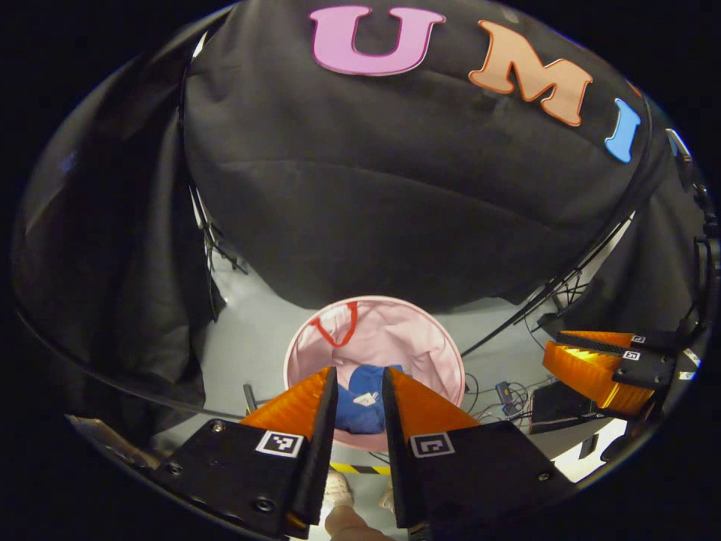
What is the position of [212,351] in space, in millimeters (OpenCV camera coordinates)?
(-388, 237, 509)

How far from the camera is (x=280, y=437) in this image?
0.064 metres

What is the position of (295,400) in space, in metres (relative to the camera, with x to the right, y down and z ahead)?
(-0.034, 0.075, 0.104)

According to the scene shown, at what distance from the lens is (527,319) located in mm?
664

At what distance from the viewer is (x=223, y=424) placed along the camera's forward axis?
0.064 m

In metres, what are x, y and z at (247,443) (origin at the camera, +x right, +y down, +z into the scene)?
(-0.040, 0.069, 0.056)

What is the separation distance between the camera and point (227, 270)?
2.096 feet

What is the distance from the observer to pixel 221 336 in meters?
0.541

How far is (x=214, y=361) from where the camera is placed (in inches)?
19.34

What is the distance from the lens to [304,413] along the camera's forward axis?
0.092m

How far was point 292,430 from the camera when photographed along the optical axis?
78 mm

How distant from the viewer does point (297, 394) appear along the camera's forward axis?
0.111m
